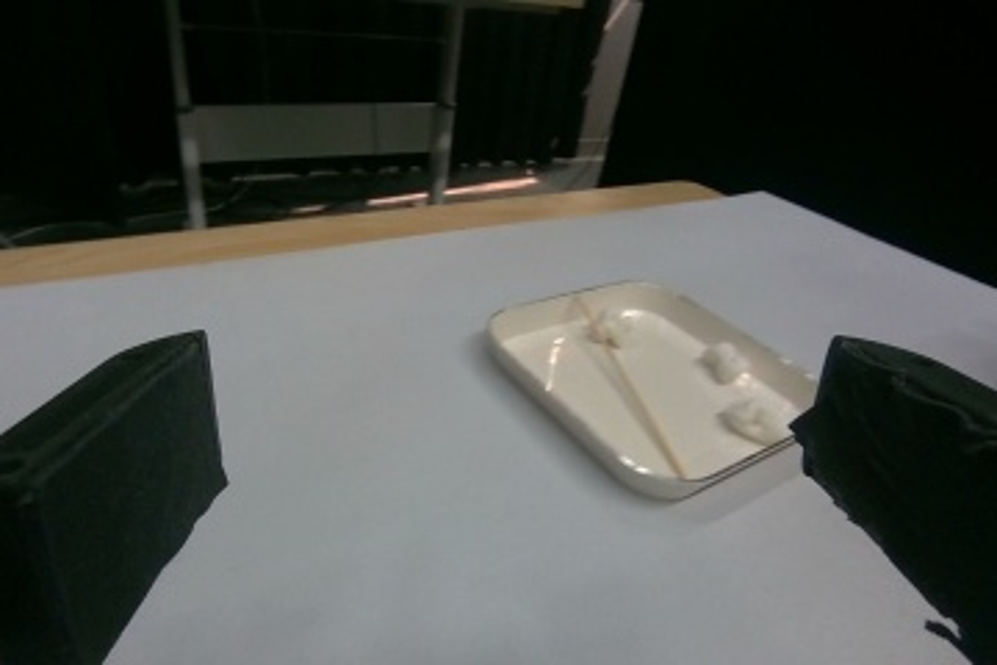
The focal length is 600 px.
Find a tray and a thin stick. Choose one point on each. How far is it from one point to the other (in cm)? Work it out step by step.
Tray: at (677, 397), depth: about 33.0 cm
Thin stick: at (602, 339), depth: about 37.1 cm
Gap in the image plane: about 4.4 cm
Depth gap = 37.1 - 33.0 = 4.1 cm
Distance = sqrt(gap in the image plane^2 + depth gap^2) = sqrt(4.4^2 + 4.1^2) = 6.0 cm
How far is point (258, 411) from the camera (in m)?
0.286
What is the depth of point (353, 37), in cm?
187.9
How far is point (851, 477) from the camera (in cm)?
7.7
